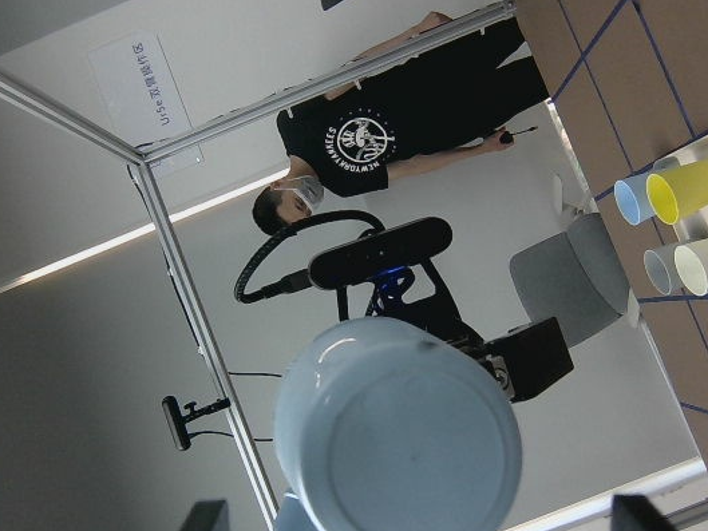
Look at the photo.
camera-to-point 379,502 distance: 0.23 metres
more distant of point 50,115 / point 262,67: point 262,67
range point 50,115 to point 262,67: 1.75 metres
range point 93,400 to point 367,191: 1.43 metres
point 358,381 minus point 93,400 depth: -2.35 metres
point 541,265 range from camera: 2.29 metres
